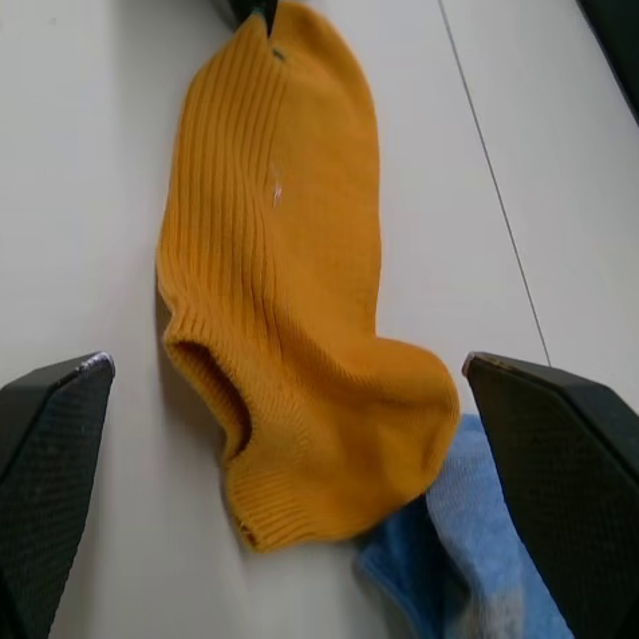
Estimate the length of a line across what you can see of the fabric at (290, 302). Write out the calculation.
Real size ~ 15.7 cm
Edge pixels: (218, 53), (357, 533)
Size in the image = sqrt((357 - 218)**2 + (533 - 53)**2) = 500 px
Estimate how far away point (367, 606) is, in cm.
14.1
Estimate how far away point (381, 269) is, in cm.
19.1
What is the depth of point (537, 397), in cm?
7.9
